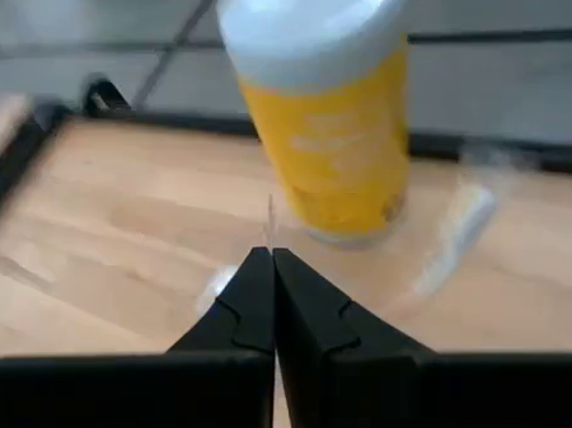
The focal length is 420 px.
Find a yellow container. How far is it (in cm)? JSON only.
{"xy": [312, 32], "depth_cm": 20.9}
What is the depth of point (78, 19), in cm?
291.2
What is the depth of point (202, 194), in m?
0.459
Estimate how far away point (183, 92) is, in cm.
203.9
